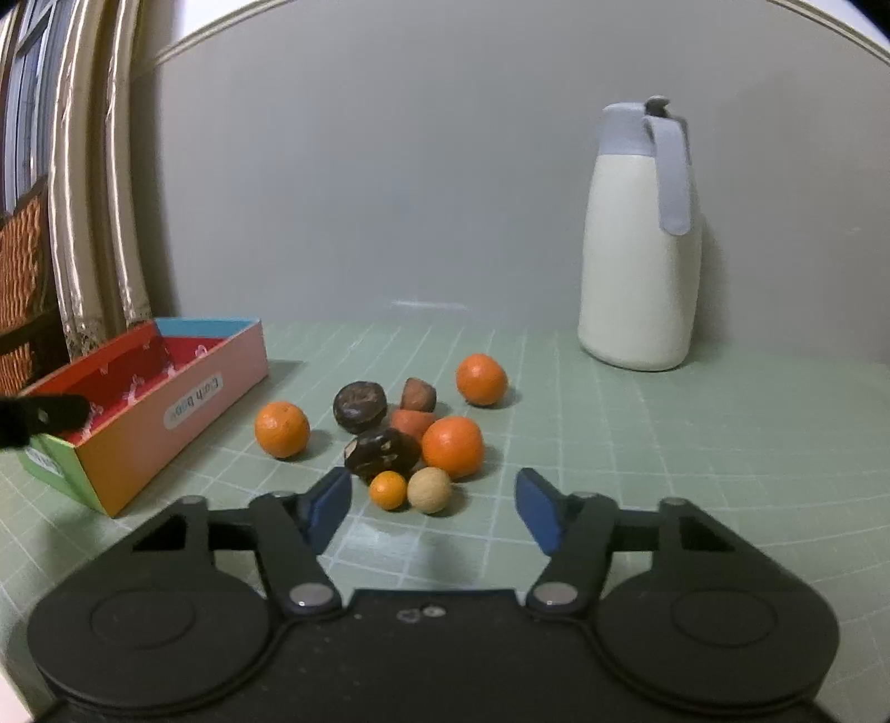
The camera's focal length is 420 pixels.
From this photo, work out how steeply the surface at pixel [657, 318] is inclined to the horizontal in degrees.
90
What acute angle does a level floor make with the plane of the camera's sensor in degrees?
67
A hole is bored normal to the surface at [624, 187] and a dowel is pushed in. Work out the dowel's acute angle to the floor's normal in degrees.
83
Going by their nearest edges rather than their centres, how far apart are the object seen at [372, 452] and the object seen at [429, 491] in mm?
13
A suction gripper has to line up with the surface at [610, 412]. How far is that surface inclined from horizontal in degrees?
0
